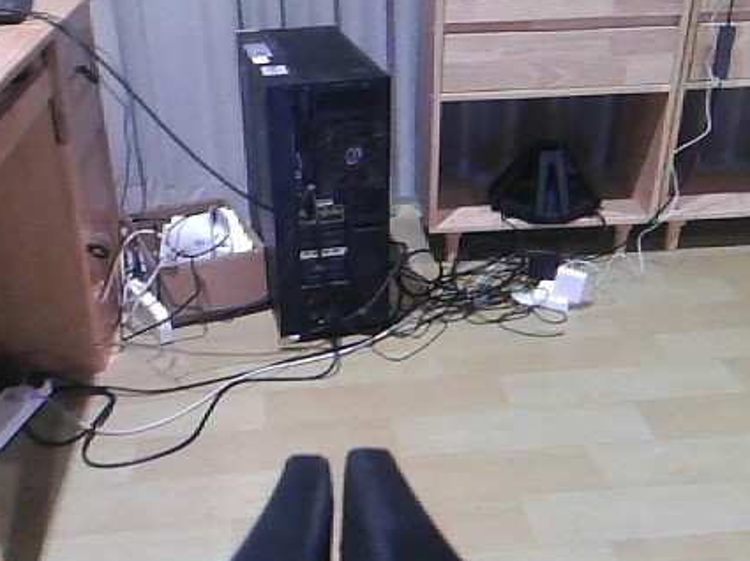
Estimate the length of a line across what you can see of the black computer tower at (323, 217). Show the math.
Physical size ≈ 73.8 cm
Opposite edges: (311, 27), (331, 335)
Size in pixels = √((331 − 311)² + (335 − 27)²) = 309 px
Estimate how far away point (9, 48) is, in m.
1.320
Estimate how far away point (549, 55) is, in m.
2.023
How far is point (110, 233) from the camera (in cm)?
195.9
